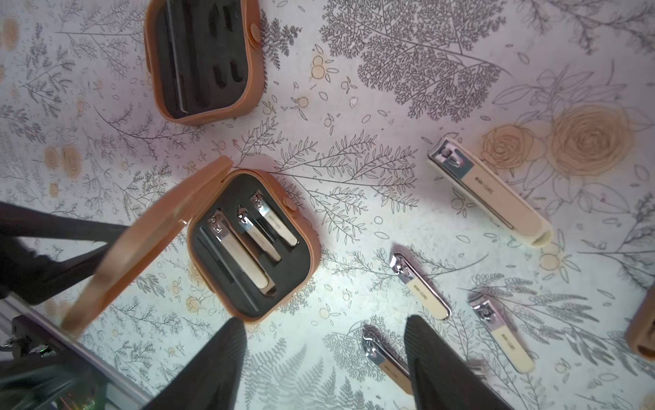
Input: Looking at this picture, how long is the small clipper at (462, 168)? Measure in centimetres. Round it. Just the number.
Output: 9
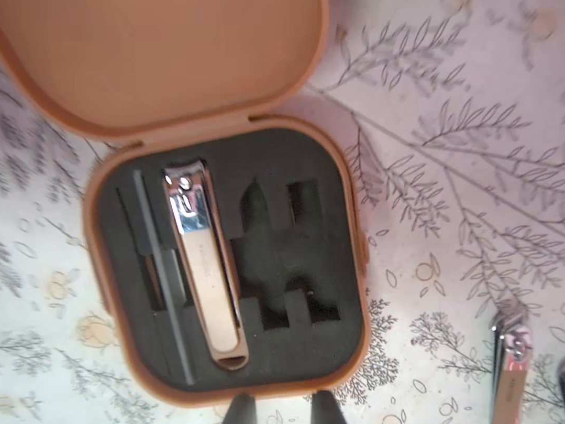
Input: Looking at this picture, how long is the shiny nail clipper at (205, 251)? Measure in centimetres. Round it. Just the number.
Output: 9
